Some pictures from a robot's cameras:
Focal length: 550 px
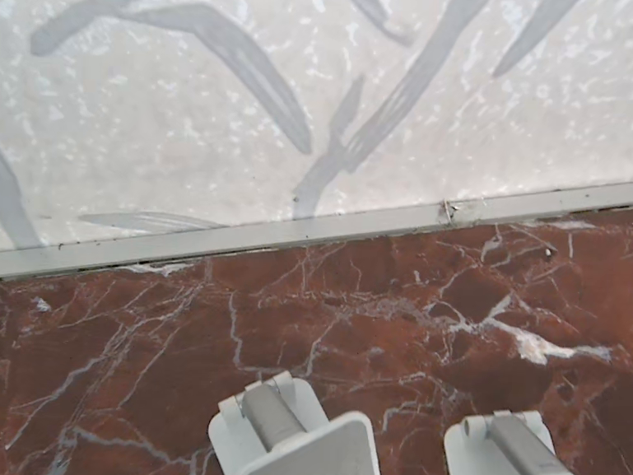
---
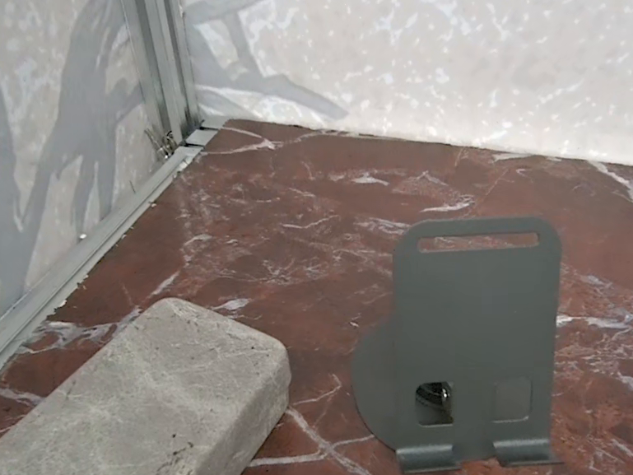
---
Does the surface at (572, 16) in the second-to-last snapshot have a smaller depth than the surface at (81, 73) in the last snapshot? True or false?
true
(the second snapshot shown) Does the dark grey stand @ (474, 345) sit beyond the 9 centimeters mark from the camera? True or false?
true
